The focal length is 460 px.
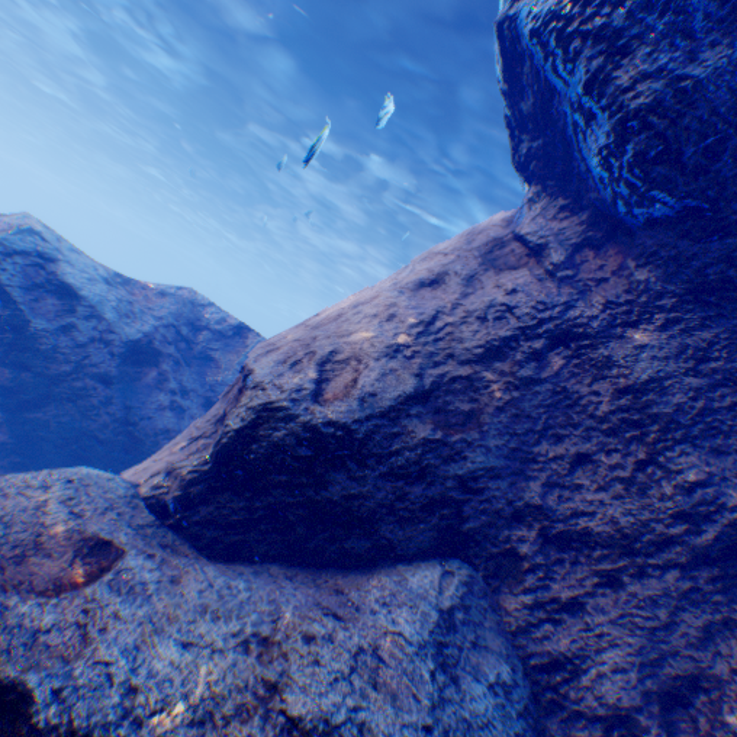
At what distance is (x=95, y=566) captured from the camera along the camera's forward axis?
3493 mm

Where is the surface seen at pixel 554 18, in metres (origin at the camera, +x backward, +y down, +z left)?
(-3.44, -2.76, -1.46)

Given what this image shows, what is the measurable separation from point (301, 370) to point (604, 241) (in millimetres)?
3054

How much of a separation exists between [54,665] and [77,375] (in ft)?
15.1

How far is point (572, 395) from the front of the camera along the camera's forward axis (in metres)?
4.05

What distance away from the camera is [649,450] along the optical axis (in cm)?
376

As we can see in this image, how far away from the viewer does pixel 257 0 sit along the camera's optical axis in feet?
35.4

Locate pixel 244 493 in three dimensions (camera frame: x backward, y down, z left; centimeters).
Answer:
(-397, 103, 103)

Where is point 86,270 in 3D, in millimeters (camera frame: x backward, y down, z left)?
(-6769, -1463, 4139)

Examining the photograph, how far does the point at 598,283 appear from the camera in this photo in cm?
414

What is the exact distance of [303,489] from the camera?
384 centimetres

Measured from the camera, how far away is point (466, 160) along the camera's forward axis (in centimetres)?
1284

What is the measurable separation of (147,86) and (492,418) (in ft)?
70.3

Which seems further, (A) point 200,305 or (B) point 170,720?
(A) point 200,305

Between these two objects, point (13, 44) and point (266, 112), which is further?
point (13, 44)

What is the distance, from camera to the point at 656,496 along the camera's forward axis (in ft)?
12.1

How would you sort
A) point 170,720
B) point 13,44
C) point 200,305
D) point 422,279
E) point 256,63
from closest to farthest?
1. point 170,720
2. point 422,279
3. point 200,305
4. point 256,63
5. point 13,44

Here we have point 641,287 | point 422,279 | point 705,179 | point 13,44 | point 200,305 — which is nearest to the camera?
point 705,179

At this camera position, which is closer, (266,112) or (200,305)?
(200,305)

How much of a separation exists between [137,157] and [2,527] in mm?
32215

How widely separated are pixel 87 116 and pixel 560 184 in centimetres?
3125

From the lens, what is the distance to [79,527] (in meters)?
3.76

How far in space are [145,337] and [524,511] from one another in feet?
19.4
